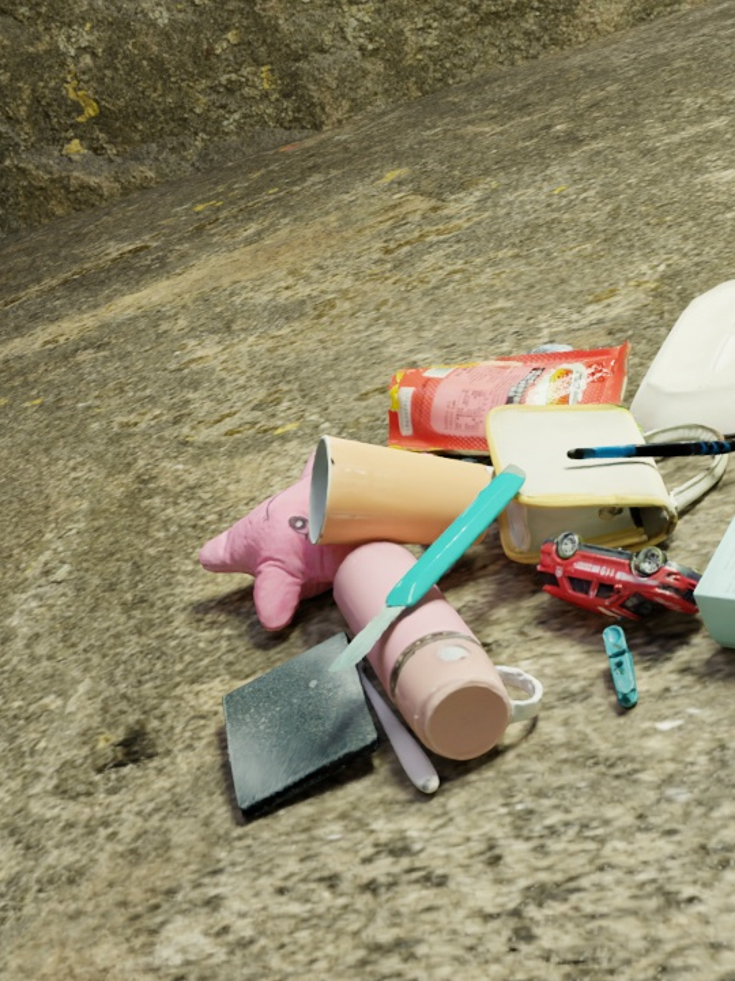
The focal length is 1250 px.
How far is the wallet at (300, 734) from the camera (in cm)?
80.1
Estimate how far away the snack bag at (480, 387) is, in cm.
108.2
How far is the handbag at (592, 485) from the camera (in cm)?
91.4
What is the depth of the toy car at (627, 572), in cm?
79.2
